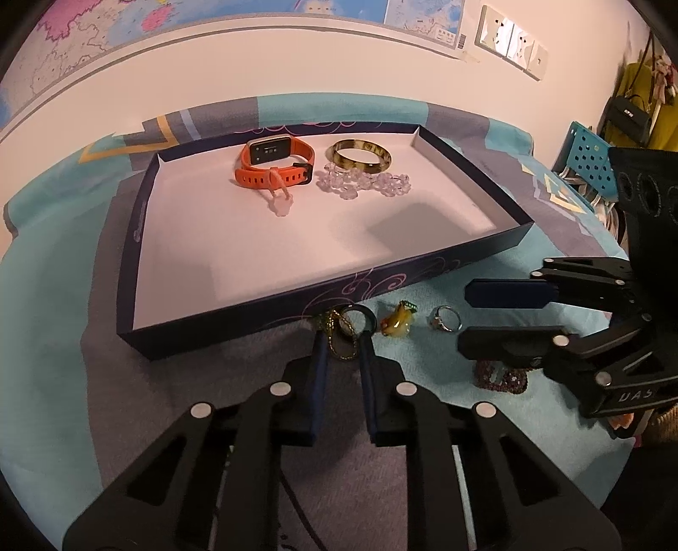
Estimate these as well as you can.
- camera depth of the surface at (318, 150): 9.5 in.
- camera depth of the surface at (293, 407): 2.8 in.
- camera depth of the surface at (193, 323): 3.8 in.
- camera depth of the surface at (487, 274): 6.9 in.
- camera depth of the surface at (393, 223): 7.5 in.
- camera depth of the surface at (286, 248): 6.4 in.
